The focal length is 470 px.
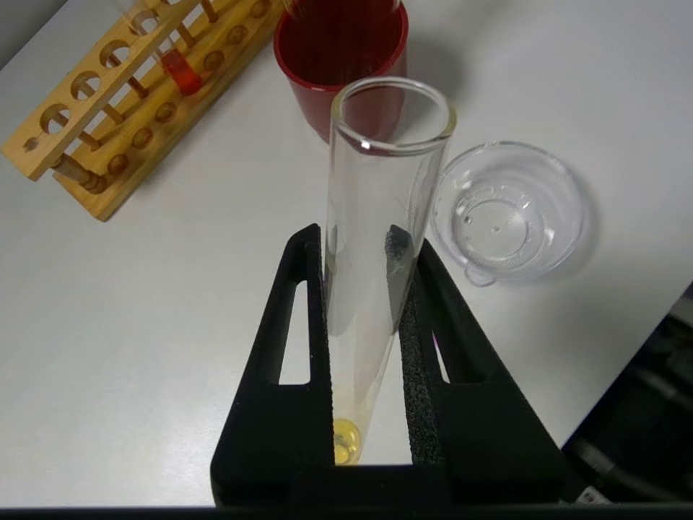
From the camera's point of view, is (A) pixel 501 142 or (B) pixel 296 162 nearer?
(A) pixel 501 142

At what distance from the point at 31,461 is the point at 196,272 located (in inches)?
7.30

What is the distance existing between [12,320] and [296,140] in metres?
0.274

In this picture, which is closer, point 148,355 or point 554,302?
point 554,302

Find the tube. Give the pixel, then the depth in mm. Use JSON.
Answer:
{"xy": [377, 217], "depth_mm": 94}

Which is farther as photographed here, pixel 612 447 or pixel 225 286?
pixel 612 447

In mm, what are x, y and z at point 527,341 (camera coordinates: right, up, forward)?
(114, -51, 301)

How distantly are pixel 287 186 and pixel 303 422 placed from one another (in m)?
0.293

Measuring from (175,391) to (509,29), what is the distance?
0.366m

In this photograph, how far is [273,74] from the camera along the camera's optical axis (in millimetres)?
381

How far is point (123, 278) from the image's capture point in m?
0.356

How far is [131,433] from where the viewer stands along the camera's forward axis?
325 millimetres

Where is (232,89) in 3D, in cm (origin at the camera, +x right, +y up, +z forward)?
(-9.6, 14.2, 38.4)

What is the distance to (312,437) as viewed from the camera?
7.3 centimetres

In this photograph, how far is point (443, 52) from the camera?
0.362 metres

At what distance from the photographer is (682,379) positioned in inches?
28.92

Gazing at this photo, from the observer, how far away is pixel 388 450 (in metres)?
0.297

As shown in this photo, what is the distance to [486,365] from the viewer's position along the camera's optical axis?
0.086m
